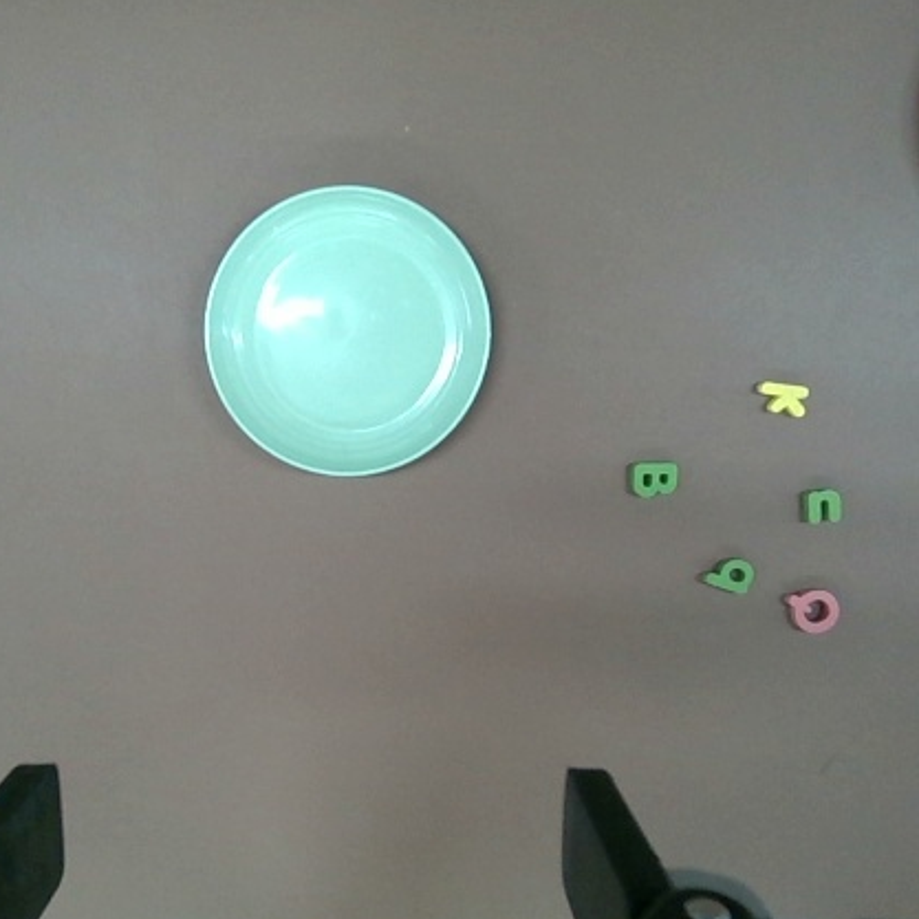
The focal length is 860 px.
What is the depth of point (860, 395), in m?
0.610
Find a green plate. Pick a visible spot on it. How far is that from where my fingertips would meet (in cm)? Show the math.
Where the fingertips would meet: pixel (312, 817), depth ≈ 16.4 cm
Green plate: pixel (349, 331), depth ≈ 61.3 cm
Forward = object depth − fingertip depth = 61.3 − 16.4 = 44.9 cm
Right of the fingertips ≈ -0.2 cm
Down from the fingertips ≈ -17.9 cm
Distance = √(forward² + right² + down²) = √(44.9² + (-0.2)² + (-17.9)²) = 48.3 cm
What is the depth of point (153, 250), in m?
0.616
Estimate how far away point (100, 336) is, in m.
0.626
